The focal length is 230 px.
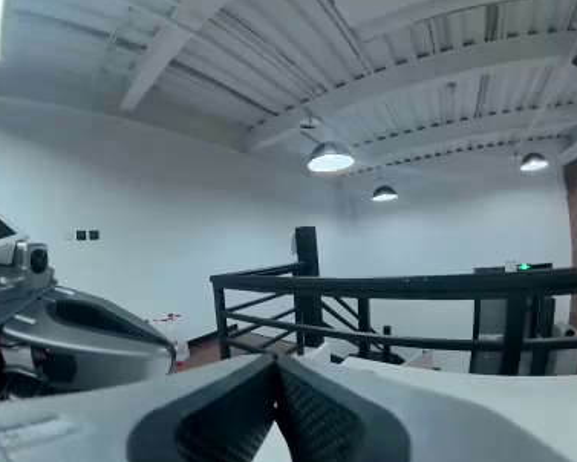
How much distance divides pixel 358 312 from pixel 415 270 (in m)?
2.015

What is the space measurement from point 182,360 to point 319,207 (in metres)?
3.371

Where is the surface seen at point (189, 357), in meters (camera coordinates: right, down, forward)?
(-1.100, 1.403, 2.241)

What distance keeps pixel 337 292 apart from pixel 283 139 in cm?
309.6

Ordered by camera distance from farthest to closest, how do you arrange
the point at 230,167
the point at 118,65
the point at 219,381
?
1. the point at 230,167
2. the point at 118,65
3. the point at 219,381

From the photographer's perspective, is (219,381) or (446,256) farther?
(446,256)

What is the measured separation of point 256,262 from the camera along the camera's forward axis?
3.189 metres

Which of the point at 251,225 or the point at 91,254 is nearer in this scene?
the point at 91,254

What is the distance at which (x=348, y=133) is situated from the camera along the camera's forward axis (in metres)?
3.477

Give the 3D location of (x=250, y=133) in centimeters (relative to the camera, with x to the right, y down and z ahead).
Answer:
(-54.1, -140.6, 319.2)

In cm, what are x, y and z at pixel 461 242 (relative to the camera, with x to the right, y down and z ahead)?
(329.1, 18.7, 387.5)

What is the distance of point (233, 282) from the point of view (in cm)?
124.7

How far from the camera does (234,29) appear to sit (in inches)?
61.90

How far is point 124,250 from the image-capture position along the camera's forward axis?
6.432 ft

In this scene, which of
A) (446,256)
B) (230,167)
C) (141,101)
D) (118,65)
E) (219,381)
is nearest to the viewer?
(219,381)

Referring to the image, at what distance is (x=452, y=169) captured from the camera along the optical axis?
3.944 m

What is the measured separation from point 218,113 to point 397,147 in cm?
281.4

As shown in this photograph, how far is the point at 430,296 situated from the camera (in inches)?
26.13

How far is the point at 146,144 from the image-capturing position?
217.2cm

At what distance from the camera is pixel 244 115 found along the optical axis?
2.872 meters

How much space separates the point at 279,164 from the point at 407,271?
10.765 feet

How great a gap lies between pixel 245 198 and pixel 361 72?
2085 mm

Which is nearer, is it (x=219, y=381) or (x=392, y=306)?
(x=219, y=381)
